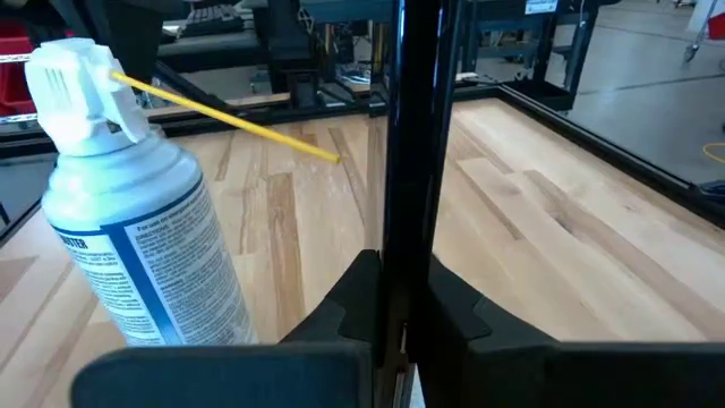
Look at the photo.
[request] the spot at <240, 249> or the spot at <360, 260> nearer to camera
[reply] the spot at <360, 260>
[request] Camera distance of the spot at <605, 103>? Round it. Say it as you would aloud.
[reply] one hundred eight inches
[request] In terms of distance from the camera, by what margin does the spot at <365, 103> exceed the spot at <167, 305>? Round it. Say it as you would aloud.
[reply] twenty inches
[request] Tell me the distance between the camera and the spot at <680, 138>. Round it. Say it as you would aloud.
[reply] eighty-eight inches
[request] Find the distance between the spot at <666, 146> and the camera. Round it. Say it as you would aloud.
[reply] eighty-five inches
